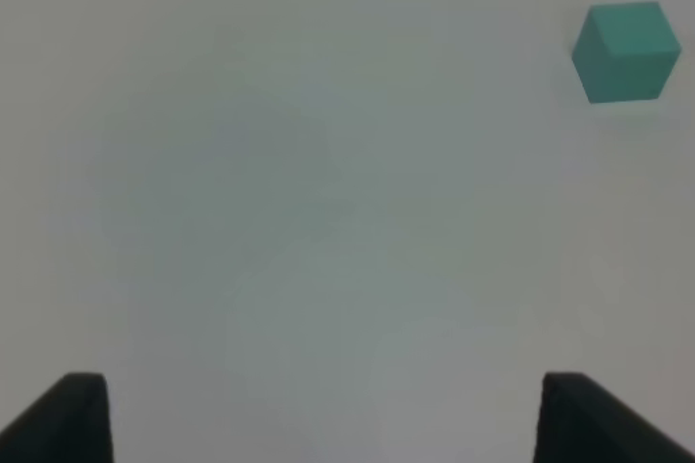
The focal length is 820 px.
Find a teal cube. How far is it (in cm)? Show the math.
Location: (627, 49)
Opposite edges: (573, 55), (680, 48)
Span in pixels = √((680 - 573)² + (55 - 48)²) = 107 px
True span ≈ 6.1 cm
Distance from the camera = focal length · true span / span in pixels = 820 · 6.1 / 107 = 46.7 cm
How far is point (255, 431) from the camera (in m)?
0.354
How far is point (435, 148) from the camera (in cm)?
45.7
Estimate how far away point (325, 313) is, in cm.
39.1
